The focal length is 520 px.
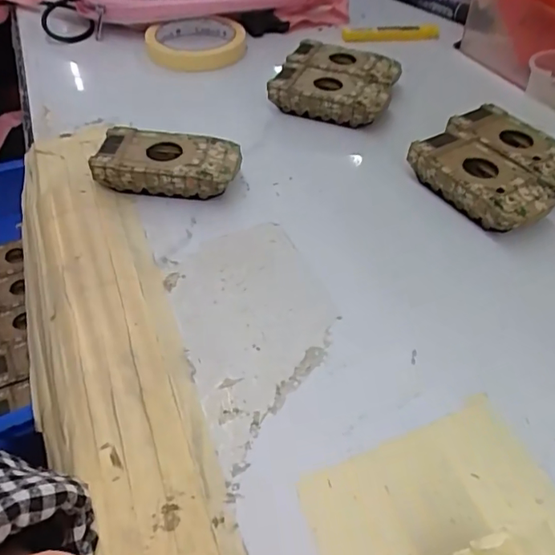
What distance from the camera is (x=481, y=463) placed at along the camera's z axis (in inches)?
9.32

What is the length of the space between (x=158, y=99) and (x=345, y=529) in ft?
1.629

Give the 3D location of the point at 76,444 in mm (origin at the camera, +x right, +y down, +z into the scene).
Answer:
(-92, 77, 238)

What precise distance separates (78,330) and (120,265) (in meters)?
0.048

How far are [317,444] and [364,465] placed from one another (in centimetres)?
2.3

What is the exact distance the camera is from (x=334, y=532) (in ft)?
0.713

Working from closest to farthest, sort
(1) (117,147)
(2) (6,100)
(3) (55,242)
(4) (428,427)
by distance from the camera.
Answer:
(4) (428,427) → (3) (55,242) → (1) (117,147) → (2) (6,100)

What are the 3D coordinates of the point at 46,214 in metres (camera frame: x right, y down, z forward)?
(-0.149, -0.041, 0.337)

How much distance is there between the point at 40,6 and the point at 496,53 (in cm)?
50.8

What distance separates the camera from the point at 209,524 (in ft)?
0.712

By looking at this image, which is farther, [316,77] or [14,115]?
[14,115]

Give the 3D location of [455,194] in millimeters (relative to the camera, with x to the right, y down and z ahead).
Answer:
(120, -56, 348)

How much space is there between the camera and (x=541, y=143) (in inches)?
14.84

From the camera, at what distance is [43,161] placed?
39.2 centimetres

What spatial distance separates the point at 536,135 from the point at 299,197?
18.2 cm

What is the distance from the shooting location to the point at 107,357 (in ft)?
0.859

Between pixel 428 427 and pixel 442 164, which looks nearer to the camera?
pixel 428 427

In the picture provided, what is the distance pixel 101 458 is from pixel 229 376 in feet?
0.231

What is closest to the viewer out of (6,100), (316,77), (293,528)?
(293,528)

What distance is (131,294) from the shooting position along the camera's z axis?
29.6cm

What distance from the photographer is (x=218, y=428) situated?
0.810 ft

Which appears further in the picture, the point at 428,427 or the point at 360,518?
the point at 428,427

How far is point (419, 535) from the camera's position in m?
0.215
